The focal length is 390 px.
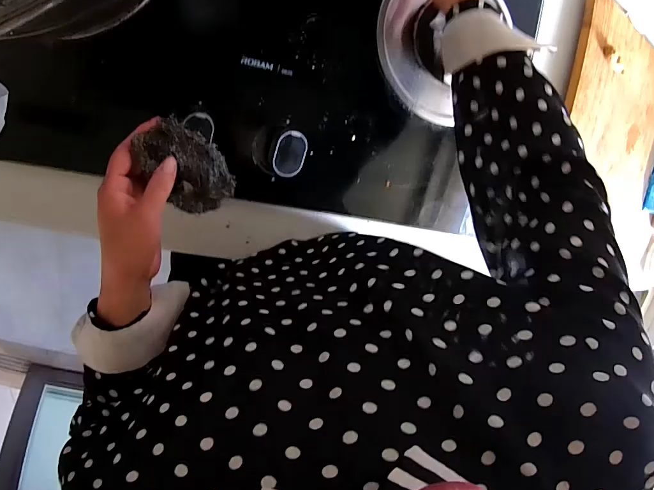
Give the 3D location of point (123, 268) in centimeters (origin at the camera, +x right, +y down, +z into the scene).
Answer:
(-15.8, 2.1, 27.6)

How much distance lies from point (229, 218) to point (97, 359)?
225 mm

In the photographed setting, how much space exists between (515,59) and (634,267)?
3.153 feet

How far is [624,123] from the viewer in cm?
56.1

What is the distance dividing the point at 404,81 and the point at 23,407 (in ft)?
5.370

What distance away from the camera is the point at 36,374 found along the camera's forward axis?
123.4cm

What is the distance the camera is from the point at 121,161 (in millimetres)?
275

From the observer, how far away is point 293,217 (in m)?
0.467

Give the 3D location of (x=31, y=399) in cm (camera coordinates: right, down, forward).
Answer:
(-114.2, 63.1, 111.8)

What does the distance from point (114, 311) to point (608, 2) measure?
823 millimetres

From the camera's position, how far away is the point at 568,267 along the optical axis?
0.771 ft

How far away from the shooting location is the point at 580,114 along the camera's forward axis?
0.513 m

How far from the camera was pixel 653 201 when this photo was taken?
28.71 inches

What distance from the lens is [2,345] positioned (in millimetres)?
1147

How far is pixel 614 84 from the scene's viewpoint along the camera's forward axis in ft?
1.689

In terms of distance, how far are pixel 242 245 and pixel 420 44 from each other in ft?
1.055

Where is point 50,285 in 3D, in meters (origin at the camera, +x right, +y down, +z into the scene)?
(-1.023, 0.172, 1.185)
